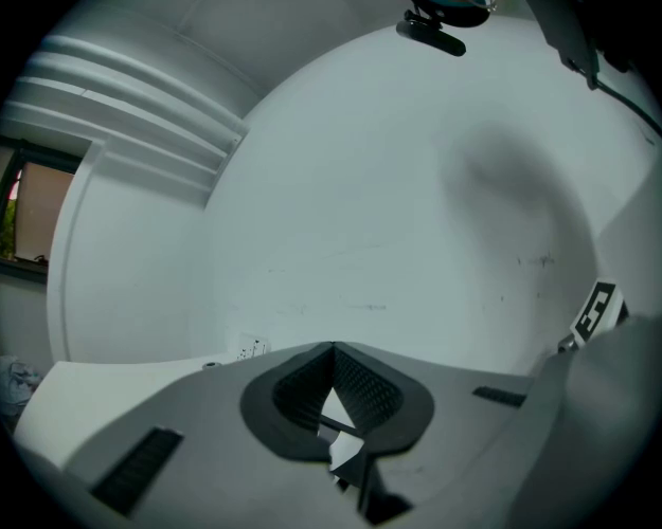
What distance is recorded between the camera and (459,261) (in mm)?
189

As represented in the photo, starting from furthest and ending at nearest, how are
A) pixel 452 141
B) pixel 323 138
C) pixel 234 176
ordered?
pixel 234 176
pixel 323 138
pixel 452 141

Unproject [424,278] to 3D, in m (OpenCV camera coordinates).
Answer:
(0.137, 0.021, 0.215)

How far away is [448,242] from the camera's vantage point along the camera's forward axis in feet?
0.657

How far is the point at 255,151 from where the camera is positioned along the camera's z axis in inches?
25.14

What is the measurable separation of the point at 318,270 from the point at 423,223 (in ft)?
0.686

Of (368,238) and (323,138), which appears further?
(323,138)

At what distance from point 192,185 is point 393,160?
1.357 metres

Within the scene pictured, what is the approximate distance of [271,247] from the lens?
42.2cm

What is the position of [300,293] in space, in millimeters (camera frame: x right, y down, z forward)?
(-67, 63, 339)

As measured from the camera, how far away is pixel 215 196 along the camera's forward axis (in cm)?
87.8

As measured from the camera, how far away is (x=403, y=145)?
254 millimetres

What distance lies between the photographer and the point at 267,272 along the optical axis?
1.365 ft

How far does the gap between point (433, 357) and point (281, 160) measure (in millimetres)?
657

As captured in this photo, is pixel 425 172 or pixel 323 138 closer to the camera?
pixel 425 172

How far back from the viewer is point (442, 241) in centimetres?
20.5

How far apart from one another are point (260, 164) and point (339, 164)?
0.437 metres

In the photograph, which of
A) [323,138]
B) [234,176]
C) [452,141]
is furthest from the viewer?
[234,176]

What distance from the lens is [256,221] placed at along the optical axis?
0.492 meters

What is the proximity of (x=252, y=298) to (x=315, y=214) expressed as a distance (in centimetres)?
30.5

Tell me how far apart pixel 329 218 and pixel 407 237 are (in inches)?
6.34

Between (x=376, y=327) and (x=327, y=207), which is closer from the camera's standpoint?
(x=376, y=327)

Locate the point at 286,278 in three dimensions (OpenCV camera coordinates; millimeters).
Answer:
(-105, 34, 370)
